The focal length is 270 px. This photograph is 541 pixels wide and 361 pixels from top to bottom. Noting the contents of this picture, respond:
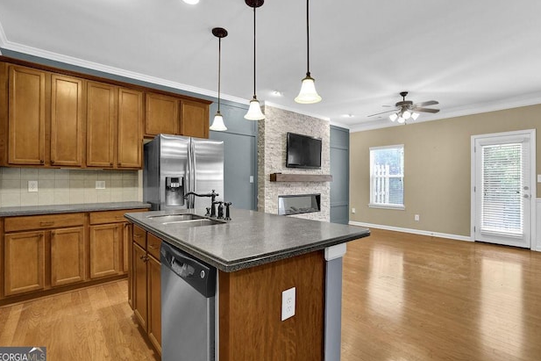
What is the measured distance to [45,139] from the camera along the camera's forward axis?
2.97 metres

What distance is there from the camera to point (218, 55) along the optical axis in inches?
129

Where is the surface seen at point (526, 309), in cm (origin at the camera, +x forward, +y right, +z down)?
(259, 243, 122)

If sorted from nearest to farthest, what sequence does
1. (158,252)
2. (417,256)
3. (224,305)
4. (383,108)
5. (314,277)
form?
1. (224,305)
2. (314,277)
3. (158,252)
4. (417,256)
5. (383,108)

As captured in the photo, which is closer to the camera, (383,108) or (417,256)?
(417,256)

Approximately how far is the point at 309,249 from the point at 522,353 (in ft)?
6.46

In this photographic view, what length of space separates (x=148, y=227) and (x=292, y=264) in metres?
0.99

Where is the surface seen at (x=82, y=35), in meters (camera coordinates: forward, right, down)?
(2.80, -1.93, -1.49)

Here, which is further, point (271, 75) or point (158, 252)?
point (271, 75)

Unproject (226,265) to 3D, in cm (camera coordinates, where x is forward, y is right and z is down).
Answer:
(100, -16, 31)

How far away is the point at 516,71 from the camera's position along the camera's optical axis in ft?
12.3

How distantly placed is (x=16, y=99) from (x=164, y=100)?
153 cm

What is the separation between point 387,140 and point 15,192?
6.88m

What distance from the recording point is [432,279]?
3.37 m

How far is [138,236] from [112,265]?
1536mm

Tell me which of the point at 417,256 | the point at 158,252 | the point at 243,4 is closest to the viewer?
the point at 158,252

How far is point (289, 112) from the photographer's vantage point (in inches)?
222

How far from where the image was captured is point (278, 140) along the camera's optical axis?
17.7ft

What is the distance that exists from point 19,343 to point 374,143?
7.03 m

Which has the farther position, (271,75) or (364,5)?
(271,75)

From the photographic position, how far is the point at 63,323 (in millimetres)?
2345

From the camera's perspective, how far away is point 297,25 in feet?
8.70

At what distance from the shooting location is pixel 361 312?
2558 mm
